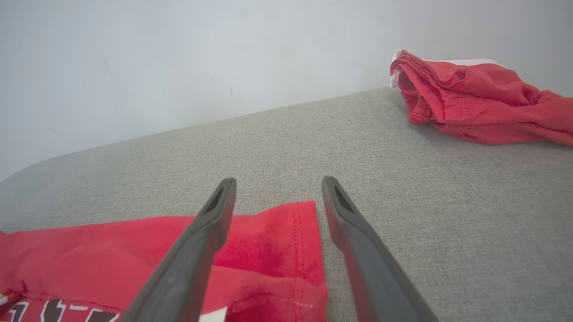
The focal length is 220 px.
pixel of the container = no container in this image
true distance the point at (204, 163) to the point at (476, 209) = 275 mm
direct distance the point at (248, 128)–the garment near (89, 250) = 234 mm
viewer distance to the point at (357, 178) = 201 mm
